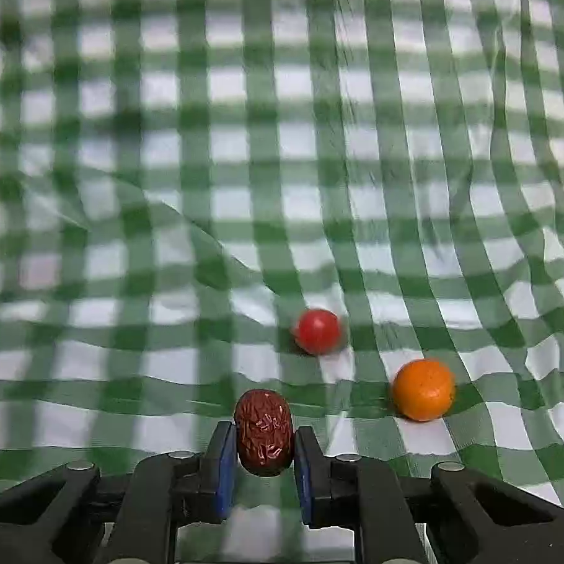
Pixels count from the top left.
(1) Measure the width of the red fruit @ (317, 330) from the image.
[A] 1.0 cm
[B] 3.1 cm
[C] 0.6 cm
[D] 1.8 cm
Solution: B
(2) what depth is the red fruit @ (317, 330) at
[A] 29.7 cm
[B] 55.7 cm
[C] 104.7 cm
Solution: A
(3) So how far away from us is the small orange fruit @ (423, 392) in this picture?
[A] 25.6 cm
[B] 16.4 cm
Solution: A
